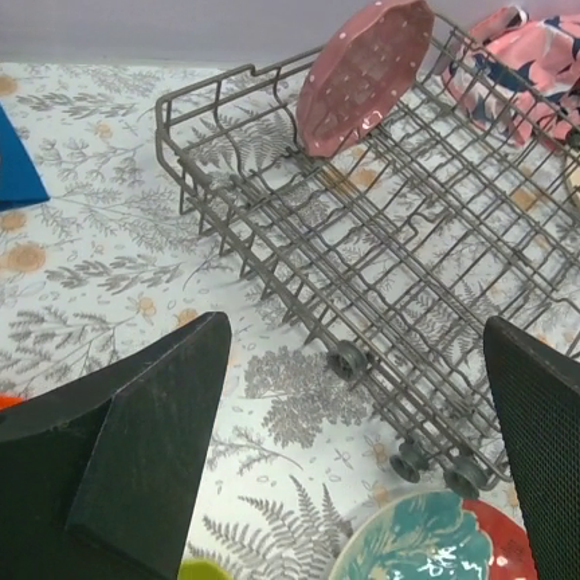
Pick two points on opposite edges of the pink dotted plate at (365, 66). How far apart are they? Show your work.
Real size ≈ 18.2 cm
Edge pixels: (302, 142), (423, 0)
Apparent size = √((423 - 302)² + (142 - 0)²) = 187 px
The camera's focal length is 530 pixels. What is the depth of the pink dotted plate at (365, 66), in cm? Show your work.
Distance = focal length × real size / apparent size = 530 × 18.2 / 187 = 51.6 cm
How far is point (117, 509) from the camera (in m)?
0.08
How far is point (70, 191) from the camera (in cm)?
48.4
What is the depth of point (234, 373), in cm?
45.0
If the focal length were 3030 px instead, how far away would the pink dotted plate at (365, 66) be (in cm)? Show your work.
Distance = focal length × real size / apparent size = 3030 × 18.2 / 187 = 294.9 cm
